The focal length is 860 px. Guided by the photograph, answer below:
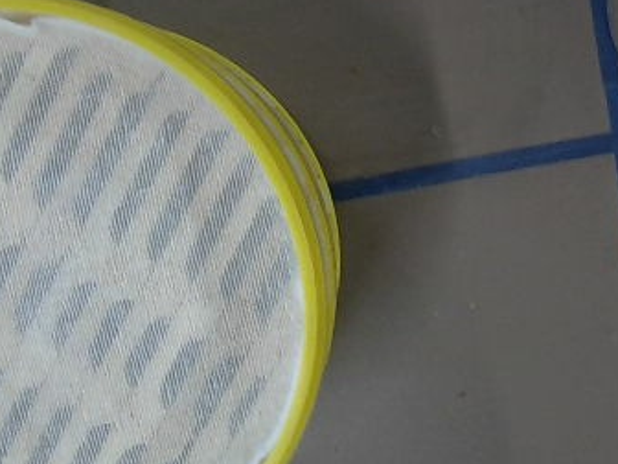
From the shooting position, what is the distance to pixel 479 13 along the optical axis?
39.0 centimetres

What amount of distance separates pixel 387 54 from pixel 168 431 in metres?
0.19

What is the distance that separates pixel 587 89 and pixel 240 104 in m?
0.19

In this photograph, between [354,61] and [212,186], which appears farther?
[354,61]

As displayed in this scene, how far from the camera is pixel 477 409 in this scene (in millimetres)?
418

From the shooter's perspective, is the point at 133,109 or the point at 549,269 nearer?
the point at 133,109

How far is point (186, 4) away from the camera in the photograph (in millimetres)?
402

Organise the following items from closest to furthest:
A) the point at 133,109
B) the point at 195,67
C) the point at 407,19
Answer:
the point at 195,67, the point at 133,109, the point at 407,19

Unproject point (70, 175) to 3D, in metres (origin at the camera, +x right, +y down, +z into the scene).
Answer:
(-0.089, -0.021, 0.329)

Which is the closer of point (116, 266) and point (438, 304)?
point (116, 266)

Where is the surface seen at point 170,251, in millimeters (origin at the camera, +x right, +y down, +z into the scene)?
(-52, 7, 330)

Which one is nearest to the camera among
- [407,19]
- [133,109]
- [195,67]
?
[195,67]

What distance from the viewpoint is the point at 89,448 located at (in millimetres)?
344

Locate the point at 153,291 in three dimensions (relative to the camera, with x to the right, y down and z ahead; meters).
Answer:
(-0.059, 0.023, 0.332)

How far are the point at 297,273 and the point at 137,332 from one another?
66mm

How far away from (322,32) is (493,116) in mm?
89

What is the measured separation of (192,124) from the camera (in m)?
0.32

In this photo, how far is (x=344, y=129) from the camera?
40.4cm

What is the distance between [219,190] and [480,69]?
14.6 cm

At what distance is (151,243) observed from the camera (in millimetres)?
330

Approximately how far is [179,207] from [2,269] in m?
0.07

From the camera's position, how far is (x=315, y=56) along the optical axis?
1.313 feet

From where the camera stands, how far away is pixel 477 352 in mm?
414
